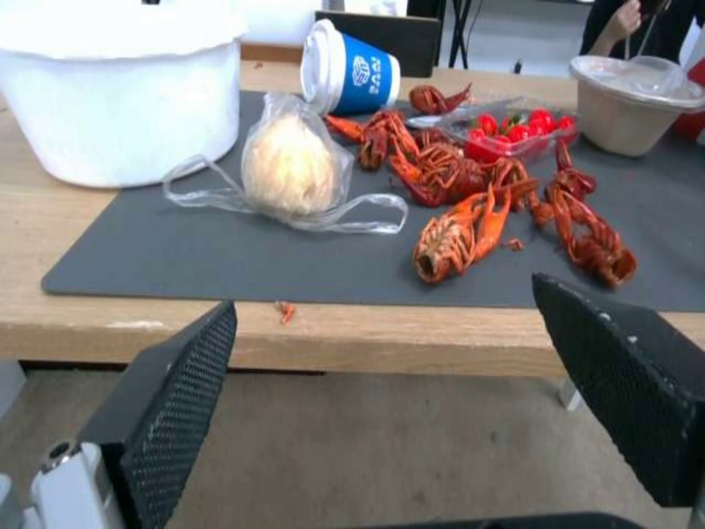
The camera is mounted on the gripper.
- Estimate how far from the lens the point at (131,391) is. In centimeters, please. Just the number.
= 7.9
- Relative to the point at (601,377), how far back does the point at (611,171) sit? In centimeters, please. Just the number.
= 32.6
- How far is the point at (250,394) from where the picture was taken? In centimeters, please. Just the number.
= 112.9
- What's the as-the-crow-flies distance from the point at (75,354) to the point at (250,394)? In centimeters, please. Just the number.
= 95.3
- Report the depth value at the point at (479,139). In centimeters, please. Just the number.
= 38.3
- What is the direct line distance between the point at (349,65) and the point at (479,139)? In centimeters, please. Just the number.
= 17.6
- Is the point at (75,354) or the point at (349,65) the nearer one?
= point at (75,354)
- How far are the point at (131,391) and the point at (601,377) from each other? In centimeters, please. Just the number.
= 11.1
